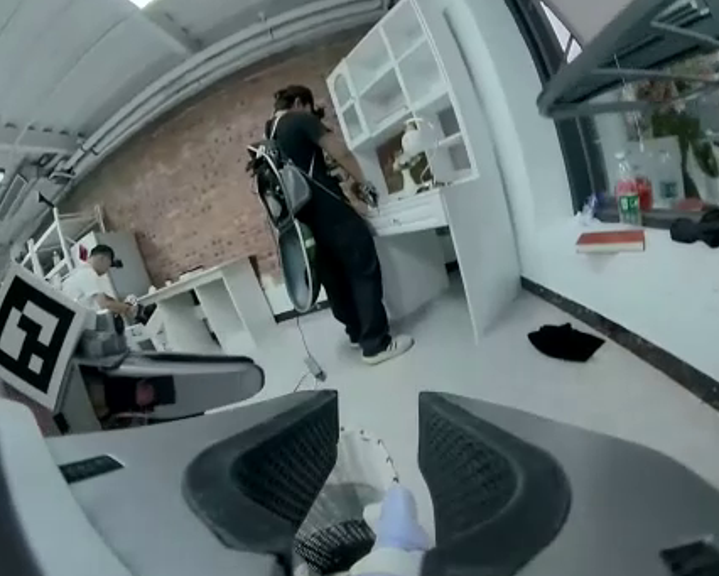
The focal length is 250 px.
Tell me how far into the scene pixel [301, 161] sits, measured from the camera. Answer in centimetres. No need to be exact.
115 centimetres or so.
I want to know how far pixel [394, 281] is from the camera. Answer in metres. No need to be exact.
1.66 metres, roughly.
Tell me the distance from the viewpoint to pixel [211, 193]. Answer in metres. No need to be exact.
Roughly 2.28 metres from the viewpoint.
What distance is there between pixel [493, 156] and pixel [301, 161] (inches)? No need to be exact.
Best guess: 42 inches.
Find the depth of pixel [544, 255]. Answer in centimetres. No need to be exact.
I'd estimate 113 centimetres.
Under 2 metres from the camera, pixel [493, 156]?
yes
